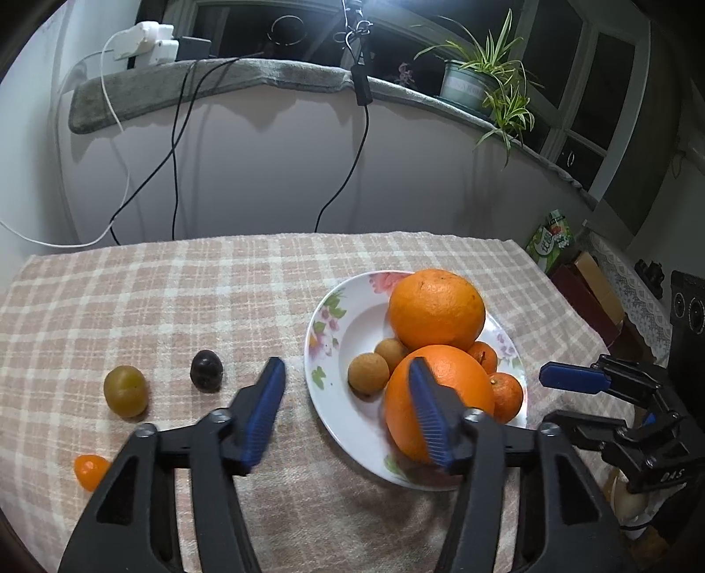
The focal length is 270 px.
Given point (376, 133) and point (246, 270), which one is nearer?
point (246, 270)

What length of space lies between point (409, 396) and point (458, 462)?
6.6cm

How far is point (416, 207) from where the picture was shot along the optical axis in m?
0.53

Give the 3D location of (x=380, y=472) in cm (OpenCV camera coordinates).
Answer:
(1.7, 9.1, 11.6)

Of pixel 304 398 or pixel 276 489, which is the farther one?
pixel 304 398

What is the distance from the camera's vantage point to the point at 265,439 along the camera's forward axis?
8.0cm

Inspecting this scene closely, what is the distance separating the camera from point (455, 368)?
129 millimetres

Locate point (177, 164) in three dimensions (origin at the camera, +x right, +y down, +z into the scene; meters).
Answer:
(-0.254, -0.193, 0.314)

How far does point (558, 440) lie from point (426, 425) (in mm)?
49

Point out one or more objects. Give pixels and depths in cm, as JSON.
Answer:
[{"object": "green plum", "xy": [125, 390], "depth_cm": 11.4}, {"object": "floral plate", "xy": [352, 326], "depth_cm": 20.0}]

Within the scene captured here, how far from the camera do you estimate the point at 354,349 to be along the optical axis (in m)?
0.19

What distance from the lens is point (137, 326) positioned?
6.54 inches

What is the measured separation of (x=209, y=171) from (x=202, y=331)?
0.939ft

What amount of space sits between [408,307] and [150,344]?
190 millimetres

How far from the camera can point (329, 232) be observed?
508 millimetres

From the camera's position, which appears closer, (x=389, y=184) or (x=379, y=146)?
(x=379, y=146)

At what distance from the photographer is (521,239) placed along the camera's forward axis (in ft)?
2.40

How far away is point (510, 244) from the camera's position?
0.44 m
